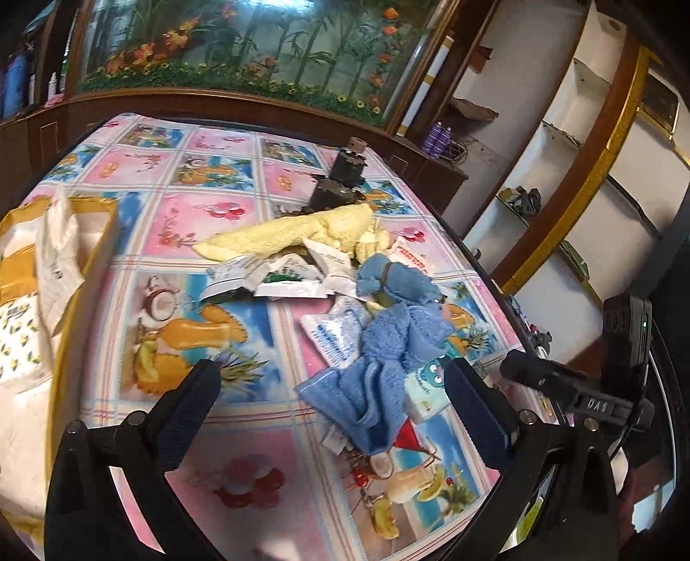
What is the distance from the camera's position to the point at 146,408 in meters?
0.134

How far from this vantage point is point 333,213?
28.7cm

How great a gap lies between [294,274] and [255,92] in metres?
1.232

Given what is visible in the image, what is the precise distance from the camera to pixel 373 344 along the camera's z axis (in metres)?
0.202

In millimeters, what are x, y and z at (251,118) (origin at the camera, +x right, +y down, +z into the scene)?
(-385, -788, 1056)

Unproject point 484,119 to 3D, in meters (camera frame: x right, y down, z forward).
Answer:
(0.978, -1.044, 1.249)

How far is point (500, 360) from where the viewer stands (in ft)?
0.971

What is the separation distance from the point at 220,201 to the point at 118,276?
0.562ft

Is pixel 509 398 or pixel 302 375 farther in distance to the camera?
pixel 509 398

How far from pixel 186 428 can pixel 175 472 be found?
0.094 metres

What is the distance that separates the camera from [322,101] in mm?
1159

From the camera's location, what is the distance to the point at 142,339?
165mm

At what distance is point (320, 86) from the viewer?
111.1 centimetres

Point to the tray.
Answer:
(82, 276)

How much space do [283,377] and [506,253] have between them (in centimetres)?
147.2

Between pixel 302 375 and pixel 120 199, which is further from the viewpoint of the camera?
pixel 120 199

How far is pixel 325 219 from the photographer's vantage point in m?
0.283

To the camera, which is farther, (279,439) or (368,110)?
(368,110)
